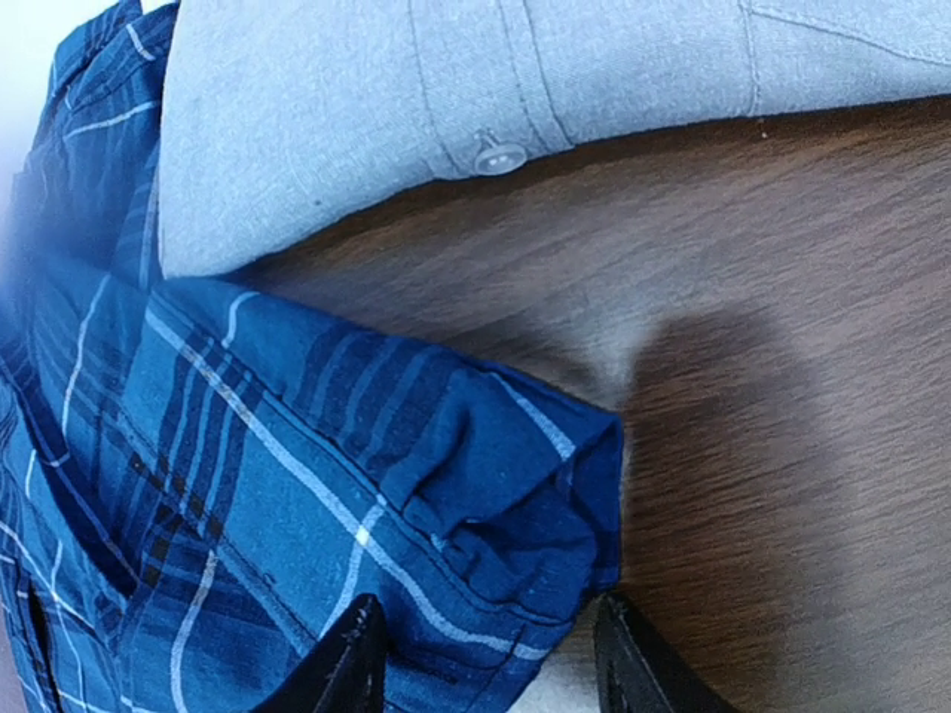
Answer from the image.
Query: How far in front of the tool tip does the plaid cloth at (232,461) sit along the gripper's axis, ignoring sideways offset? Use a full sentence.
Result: In the pointing direction, the distance still to close between the jaws and the plaid cloth at (232,461) is 1.4 inches.
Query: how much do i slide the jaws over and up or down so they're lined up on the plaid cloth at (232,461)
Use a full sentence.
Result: To center the plaid cloth at (232,461) on the tool axis, the gripper moves 2.7 inches to the left and 0.5 inches up.
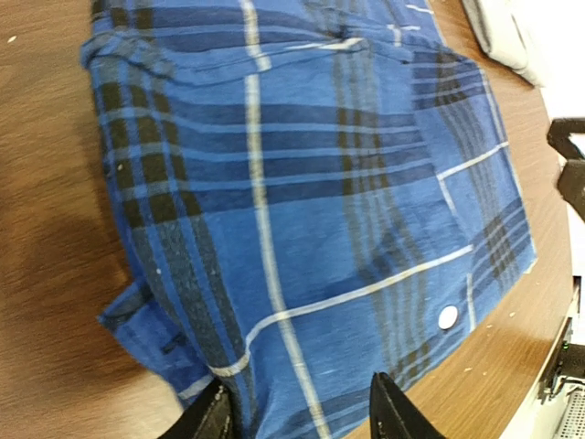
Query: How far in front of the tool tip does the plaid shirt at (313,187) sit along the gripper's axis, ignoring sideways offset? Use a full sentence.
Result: In the pointing direction, the distance still to close between the jaws and the plaid shirt at (313,187) is 2.3 inches.
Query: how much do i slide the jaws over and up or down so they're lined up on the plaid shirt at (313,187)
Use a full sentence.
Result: To center the plaid shirt at (313,187) on the tool axis, the gripper moves 0.2 inches to the right and 2.0 inches up.
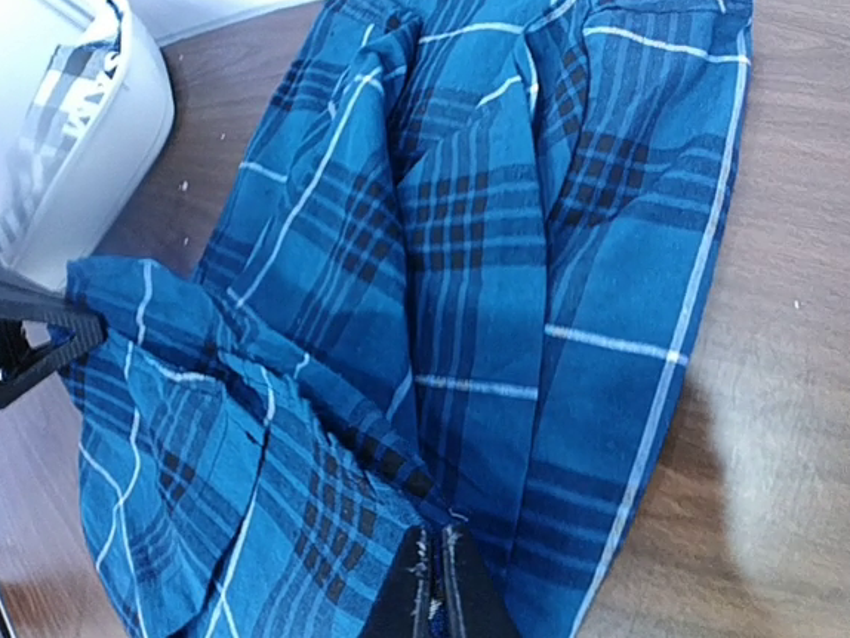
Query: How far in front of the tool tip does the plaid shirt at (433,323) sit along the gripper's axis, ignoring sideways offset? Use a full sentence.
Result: In the pointing direction, the distance still to close between the jaws and the plaid shirt at (433,323) is 4.1 inches.
